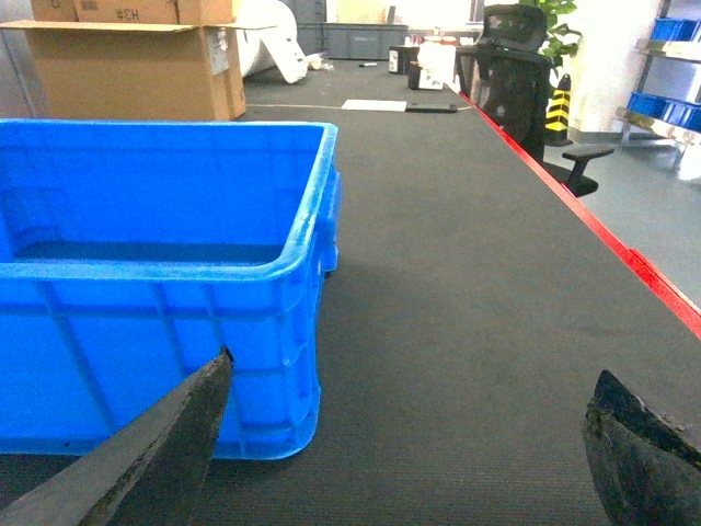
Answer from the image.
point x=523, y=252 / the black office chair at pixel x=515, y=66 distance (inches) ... 53.1
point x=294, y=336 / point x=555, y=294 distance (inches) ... 14.4
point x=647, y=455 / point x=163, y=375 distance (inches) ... 10.7
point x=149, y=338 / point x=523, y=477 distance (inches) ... 10.8
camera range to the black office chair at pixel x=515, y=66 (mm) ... 1666
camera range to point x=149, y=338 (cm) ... 26.3
